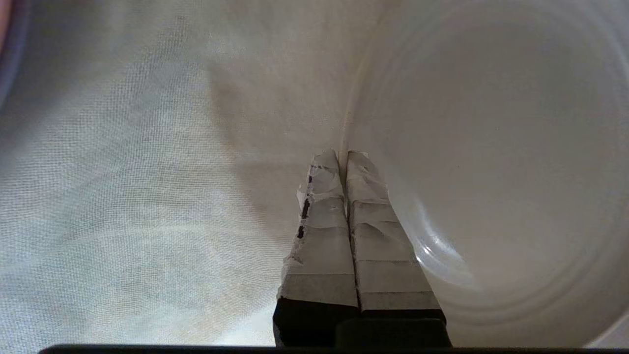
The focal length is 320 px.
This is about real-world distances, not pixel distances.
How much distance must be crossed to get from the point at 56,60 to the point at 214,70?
0.046m

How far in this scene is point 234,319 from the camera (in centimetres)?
14.2

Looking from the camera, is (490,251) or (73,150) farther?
(490,251)

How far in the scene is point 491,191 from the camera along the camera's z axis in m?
0.177

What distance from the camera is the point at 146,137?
10.8cm

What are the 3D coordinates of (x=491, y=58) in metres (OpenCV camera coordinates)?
(0.089, -0.062, 0.161)

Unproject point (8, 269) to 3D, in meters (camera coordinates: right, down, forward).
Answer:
(-0.095, 0.027, 0.098)

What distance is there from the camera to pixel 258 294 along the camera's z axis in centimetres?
13.8

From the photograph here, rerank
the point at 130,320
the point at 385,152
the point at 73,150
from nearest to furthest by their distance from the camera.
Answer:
the point at 73,150, the point at 130,320, the point at 385,152

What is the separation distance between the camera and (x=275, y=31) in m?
0.118

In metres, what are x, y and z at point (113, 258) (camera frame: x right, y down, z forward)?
(-0.071, 0.027, 0.112)

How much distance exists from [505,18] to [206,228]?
0.168 m

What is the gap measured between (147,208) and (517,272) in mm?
195

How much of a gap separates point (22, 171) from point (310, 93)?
0.098m

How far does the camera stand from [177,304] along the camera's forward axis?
0.129 m

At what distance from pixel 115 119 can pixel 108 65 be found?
0.017 meters

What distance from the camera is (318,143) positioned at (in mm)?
133

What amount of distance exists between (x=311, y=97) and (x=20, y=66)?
91mm

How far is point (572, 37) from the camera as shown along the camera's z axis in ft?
0.518

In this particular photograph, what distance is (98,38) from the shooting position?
10.0 cm

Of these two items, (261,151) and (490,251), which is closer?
(261,151)

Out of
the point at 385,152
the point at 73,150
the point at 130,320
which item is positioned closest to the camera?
the point at 73,150
